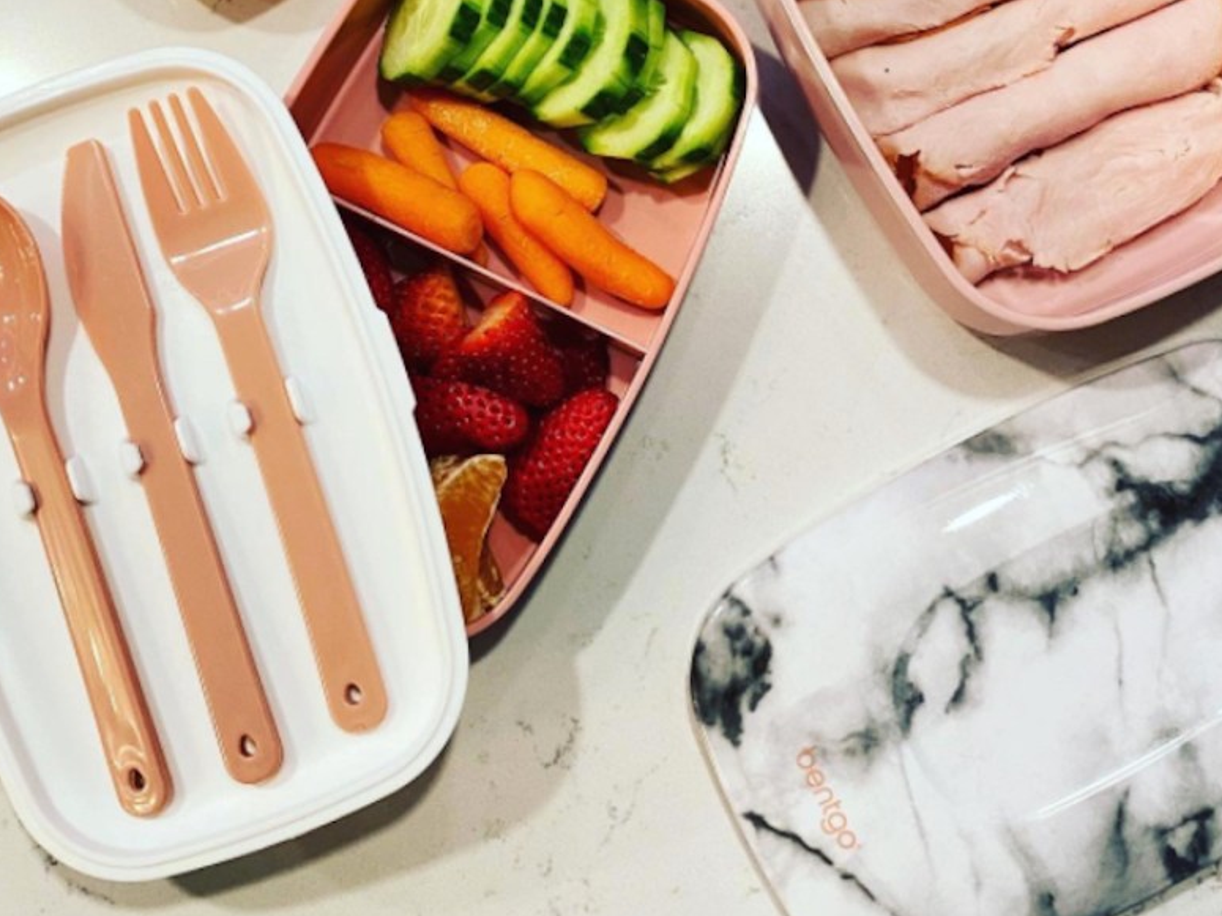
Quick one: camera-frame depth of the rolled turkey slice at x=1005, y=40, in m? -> It's about 0.538m away.
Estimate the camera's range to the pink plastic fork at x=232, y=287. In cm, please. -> Depth: 48.6cm.
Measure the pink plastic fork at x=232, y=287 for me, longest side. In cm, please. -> About 13.9cm, I think.
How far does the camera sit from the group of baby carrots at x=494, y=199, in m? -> Depth: 0.529m.
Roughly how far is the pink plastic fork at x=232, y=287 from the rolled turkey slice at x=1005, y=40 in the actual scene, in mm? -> I'd say 190mm.
